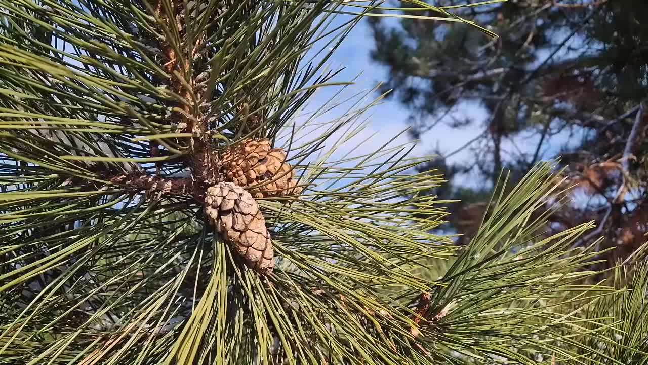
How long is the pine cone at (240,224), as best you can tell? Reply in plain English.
Approximately 0.060 meters.
